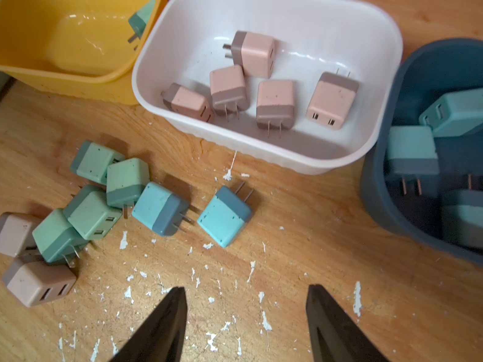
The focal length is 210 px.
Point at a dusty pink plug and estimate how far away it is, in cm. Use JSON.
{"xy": [333, 97], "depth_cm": 21.6}
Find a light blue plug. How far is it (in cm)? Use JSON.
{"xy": [464, 110], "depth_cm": 17.8}
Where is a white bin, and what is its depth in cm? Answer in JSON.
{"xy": [343, 36], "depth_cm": 22.3}
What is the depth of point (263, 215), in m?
0.226
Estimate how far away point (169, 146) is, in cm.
26.4
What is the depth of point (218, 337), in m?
0.203
